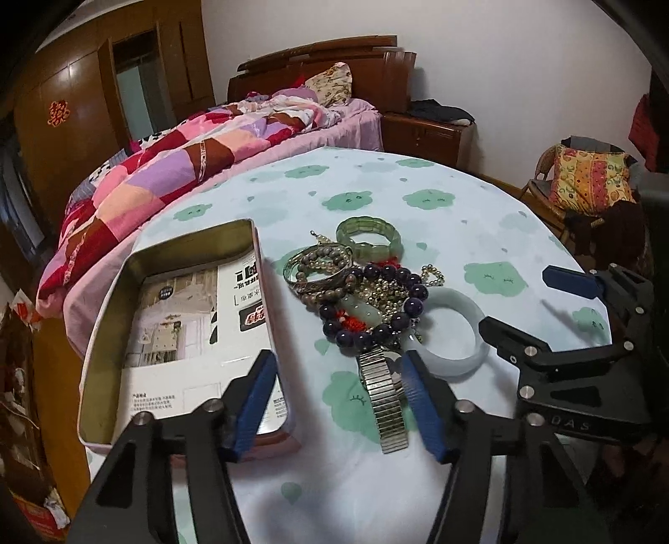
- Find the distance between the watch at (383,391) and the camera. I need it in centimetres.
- The watch at (383,391) has a depth from the camera of 13.5 centimetres.
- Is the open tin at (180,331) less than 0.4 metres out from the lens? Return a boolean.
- True
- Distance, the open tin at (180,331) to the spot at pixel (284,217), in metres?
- Going straight from the open tin at (180,331) to the spot at pixel (284,217) covers 0.183 metres.
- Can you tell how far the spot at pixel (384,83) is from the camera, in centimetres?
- The spot at pixel (384,83) appears at a camera distance of 128.4 centimetres.
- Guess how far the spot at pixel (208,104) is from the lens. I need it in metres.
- From the viewpoint of this photo, the spot at pixel (208,104) is 2.460 metres away.
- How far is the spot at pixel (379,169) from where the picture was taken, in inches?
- From the lens, the spot at pixel (379,169) is about 14.7 inches away.
